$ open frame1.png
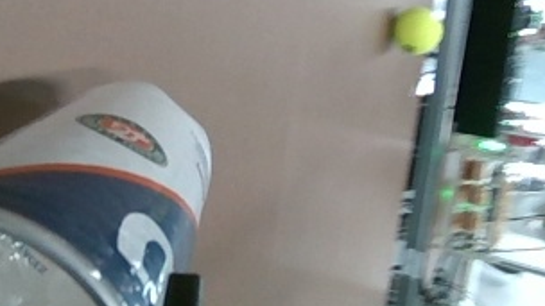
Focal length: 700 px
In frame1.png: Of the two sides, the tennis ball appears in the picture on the right.
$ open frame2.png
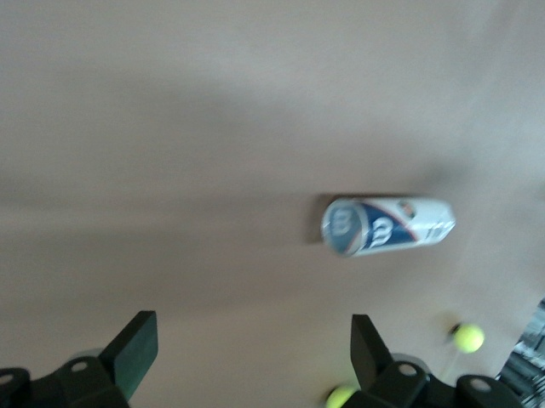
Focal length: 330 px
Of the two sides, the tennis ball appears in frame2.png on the right.
